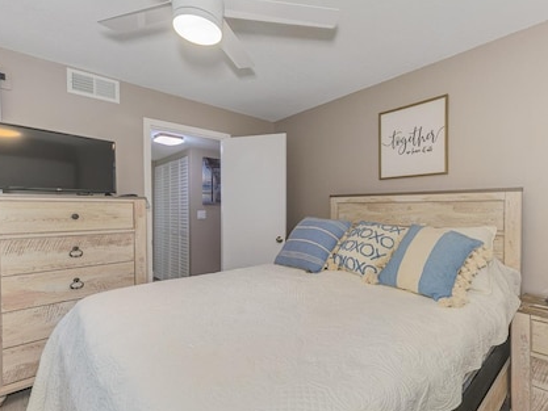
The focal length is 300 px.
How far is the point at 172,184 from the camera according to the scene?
533 cm

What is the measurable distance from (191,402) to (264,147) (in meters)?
2.83

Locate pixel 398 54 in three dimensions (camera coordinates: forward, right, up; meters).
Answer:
(2.11, 0.92, 1.09)

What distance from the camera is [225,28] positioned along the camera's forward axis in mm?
1516

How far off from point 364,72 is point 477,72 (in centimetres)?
84

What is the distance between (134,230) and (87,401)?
160 centimetres

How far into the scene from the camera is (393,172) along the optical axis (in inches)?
96.6

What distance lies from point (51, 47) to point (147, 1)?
103 cm

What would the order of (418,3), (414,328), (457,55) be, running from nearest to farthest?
(414,328) < (418,3) < (457,55)

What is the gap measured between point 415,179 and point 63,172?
2.63 m

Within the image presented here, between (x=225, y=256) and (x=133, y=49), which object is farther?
(x=225, y=256)

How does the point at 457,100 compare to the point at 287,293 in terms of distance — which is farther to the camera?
the point at 457,100

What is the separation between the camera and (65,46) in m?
2.36

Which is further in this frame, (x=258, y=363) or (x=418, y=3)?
(x=418, y=3)

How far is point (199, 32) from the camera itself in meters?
1.43

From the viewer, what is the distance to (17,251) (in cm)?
209

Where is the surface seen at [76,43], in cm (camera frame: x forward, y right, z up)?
(232, -129, 109)

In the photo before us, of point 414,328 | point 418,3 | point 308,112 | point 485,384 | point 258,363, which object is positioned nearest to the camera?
point 258,363

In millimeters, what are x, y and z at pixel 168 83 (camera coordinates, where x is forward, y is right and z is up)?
(2894, -885, 1076)

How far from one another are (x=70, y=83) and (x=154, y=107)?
2.02 ft

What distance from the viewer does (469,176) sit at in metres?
1.97

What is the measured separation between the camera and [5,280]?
6.72ft

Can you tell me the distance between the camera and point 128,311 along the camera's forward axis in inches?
55.0
